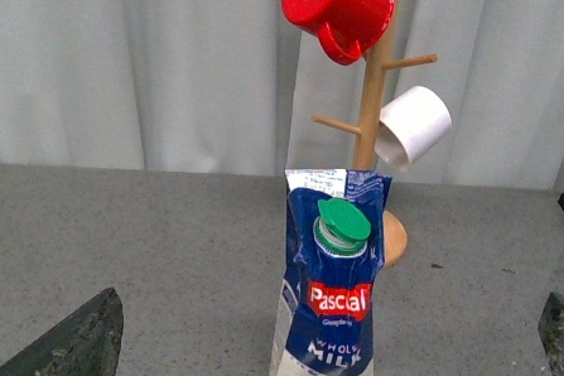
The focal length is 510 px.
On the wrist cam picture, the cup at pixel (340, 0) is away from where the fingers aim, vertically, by 0.020 m up.
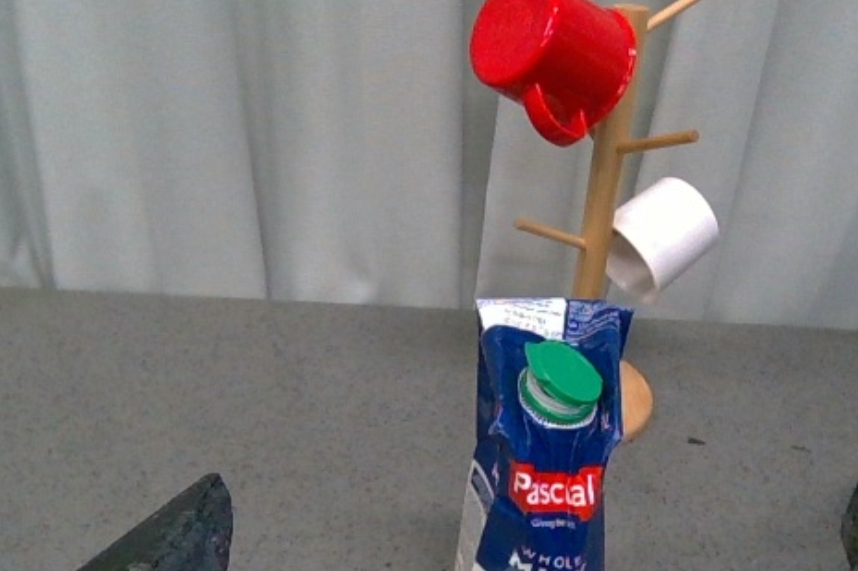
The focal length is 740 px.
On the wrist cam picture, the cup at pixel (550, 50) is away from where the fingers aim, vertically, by 0.021 m up.
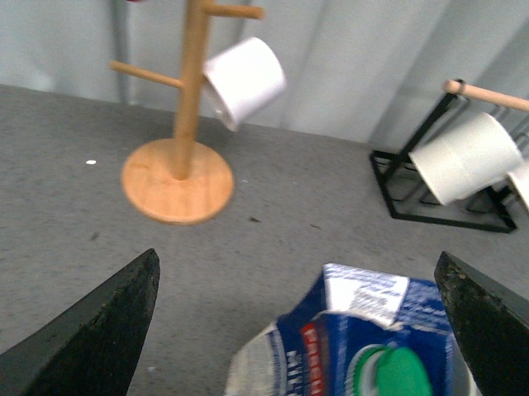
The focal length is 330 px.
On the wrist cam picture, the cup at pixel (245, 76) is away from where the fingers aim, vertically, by 0.019 m up.
